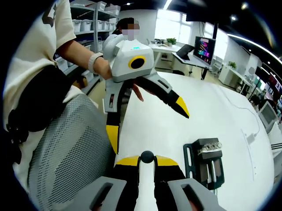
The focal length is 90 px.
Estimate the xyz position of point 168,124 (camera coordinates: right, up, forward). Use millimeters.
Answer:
(75, -40, 296)

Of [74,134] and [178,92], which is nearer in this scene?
[74,134]

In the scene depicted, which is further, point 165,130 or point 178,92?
point 178,92

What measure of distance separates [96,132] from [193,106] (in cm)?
37.5

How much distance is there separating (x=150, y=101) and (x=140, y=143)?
18.0cm

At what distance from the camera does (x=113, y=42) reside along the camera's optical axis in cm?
10.5

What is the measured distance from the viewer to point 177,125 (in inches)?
11.54

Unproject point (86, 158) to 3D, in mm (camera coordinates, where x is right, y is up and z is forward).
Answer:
(-134, -106, 161)

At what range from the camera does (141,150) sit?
231mm

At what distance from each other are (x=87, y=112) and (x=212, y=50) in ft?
2.696

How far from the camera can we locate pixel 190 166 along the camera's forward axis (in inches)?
7.67

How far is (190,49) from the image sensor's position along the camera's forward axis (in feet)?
1.766

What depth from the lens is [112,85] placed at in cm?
15.8

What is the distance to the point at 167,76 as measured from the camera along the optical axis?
1.809ft

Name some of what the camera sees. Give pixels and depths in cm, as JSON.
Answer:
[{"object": "vise", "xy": [207, 161], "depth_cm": 17.9}]

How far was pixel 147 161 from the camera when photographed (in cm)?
11.5

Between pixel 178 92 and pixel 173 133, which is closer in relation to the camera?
pixel 173 133

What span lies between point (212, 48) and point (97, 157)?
88.5 centimetres
